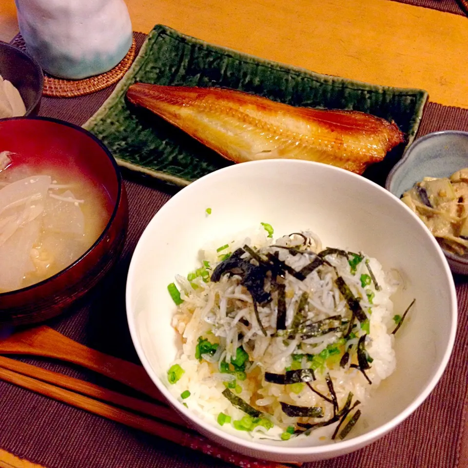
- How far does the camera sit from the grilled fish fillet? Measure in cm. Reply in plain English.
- Looking through the camera, the grilled fish fillet is about 47.0 cm away.
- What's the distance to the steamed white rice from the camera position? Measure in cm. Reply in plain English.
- Measured from the camera, the steamed white rice is 33.1 cm away.
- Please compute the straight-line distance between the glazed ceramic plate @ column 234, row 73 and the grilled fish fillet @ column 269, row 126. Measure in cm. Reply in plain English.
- The distance of the glazed ceramic plate @ column 234, row 73 from the grilled fish fillet @ column 269, row 126 is about 7.9 cm.
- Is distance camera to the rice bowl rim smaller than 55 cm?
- Yes.
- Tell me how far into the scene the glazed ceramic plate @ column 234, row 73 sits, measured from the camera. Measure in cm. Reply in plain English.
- The glazed ceramic plate @ column 234, row 73 has a depth from the camera of 52.5 cm.
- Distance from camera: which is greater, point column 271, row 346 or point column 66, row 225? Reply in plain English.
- Between point column 271, row 346 and point column 66, row 225, the object deeper in the scene is point column 66, row 225.
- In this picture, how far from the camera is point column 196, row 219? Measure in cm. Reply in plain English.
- The distance from the camera to point column 196, row 219 is 39.2 cm.
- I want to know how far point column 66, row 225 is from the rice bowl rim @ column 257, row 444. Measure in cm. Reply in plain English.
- The real-world distance between point column 66, row 225 and the rice bowl rim @ column 257, row 444 is approximately 17.3 cm.
